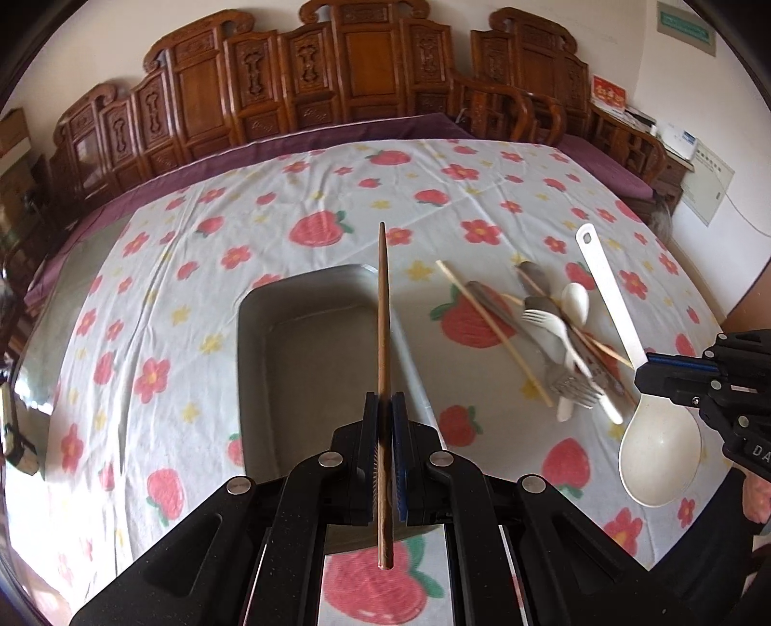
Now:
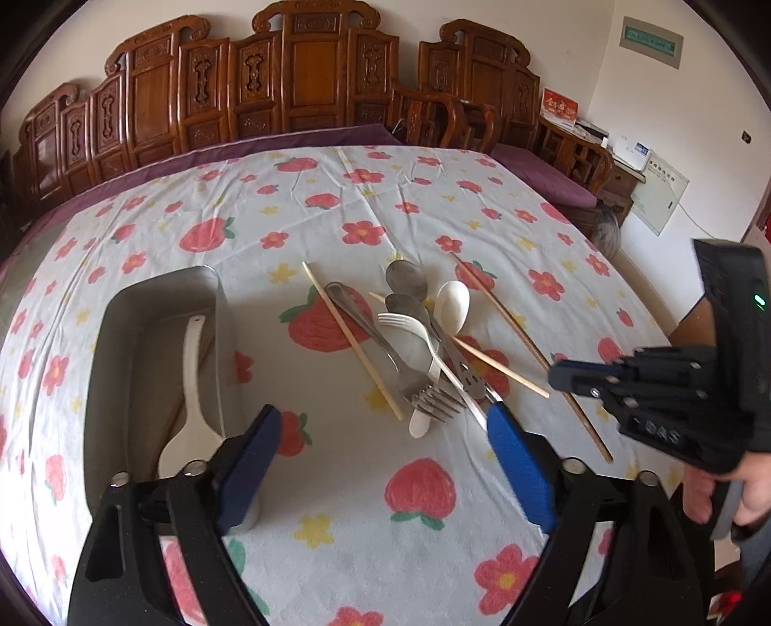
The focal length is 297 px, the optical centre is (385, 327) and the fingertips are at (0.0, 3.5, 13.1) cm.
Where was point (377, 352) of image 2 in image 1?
[525, 347]
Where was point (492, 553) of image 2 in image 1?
[613, 515]
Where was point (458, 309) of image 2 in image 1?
[579, 308]
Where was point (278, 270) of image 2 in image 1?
[414, 267]
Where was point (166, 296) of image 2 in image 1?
[308, 294]
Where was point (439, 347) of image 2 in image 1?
[571, 343]
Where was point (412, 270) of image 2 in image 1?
[540, 272]
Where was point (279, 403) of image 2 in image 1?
[447, 398]
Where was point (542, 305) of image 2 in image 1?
[633, 304]
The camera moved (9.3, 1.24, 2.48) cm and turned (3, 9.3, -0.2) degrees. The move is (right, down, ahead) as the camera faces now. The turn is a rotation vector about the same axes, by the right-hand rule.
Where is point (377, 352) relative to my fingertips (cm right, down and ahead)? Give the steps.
Match in image 1: (525, 347)
Lens distortion: too large to triangulate
Estimated depth: about 25.0 cm
Right of the camera = (x - centre x) * depth / focal length = (377 - 385) * 25.0 / 297 = -0.7 cm
Down from the camera = (y - centre y) * depth / focal length = (352 - 327) * 25.0 / 297 = 2.1 cm
Offset = (right, down, depth) - fingertips = (-0.7, 2.1, 25.0) - (0.0, 3.5, 13.1) = (-0.7, -1.4, 11.9) cm
Between the fingers? no
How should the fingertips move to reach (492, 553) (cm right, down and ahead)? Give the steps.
Match in image 1: (613, 515)
Lens distortion: too large to triangulate
Estimated depth: about 15.4 cm
Right of the camera: about 7.6 cm
Down from the camera: about 15.9 cm
Offset = (right, down, depth) - fingertips = (7.6, 15.9, 15.4) - (0.0, 3.5, 13.1) = (7.6, 12.4, 2.3) cm
Between the fingers? no
